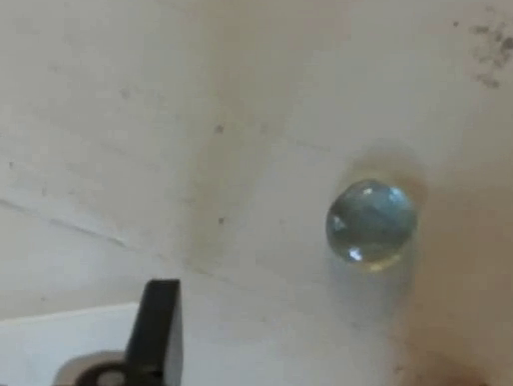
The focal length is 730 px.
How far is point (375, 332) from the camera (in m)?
0.170
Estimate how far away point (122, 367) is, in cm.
11.7
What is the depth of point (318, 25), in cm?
15.3
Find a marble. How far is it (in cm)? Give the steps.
Position in the image: (372, 224)
Opposite edges: (329, 207), (411, 240)
Size in pixels = √((411 - 329)² + (240 - 207)²) = 88 px
Actual size ≈ 2.0 cm
Distance from the camera = focal length · actual size / size in pixels = 730 · 2.0 / 88 = 16.6 cm
